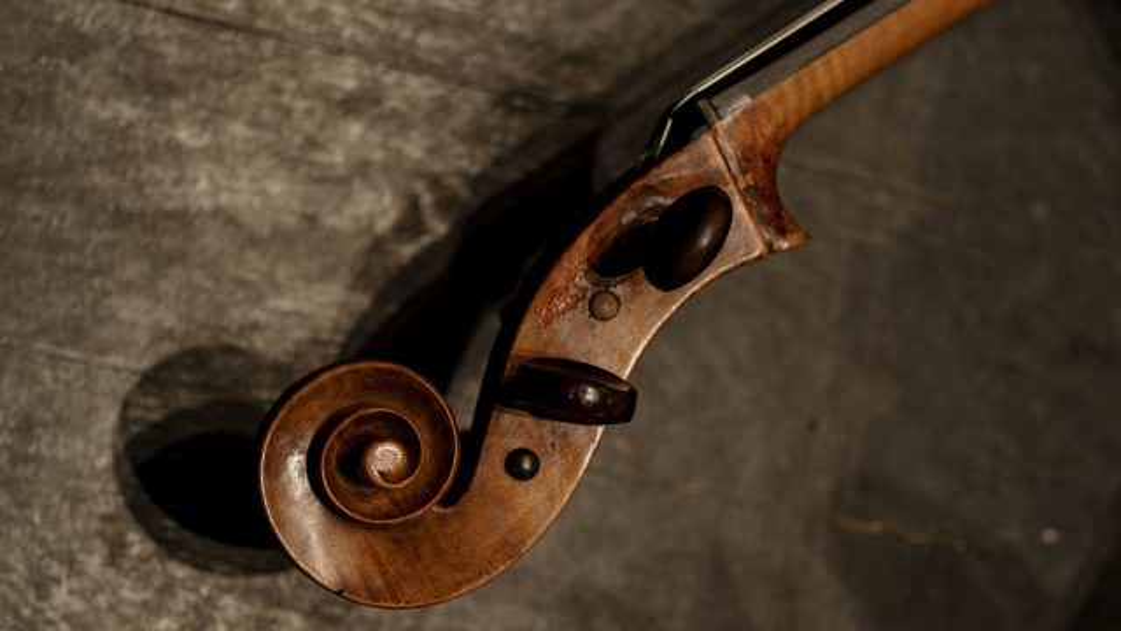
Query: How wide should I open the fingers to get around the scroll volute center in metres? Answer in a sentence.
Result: It measures about 0.022 metres.
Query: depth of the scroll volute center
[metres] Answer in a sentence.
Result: I'd estimate 0.272 metres.
